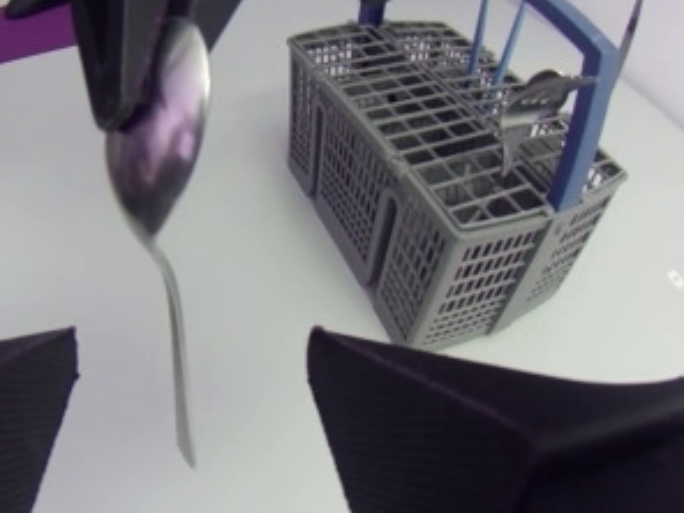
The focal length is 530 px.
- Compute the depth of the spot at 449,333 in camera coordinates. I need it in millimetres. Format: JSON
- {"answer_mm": 327}
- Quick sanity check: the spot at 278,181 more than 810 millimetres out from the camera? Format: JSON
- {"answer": false}
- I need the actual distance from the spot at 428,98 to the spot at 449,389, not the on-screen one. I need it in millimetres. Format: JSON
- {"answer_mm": 278}
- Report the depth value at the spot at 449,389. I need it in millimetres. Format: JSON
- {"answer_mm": 70}
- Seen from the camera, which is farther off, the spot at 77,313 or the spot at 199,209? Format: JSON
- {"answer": "spot at 199,209"}
